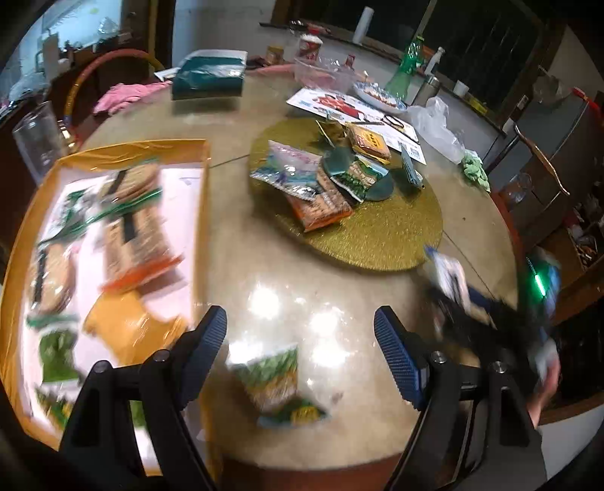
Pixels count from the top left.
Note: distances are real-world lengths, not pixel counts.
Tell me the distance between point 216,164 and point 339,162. 0.178 m
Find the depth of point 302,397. 0.136 m
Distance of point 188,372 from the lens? 0.070 m
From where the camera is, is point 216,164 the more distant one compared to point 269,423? yes
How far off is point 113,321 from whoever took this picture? 0.115 m
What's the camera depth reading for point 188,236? 0.198 m
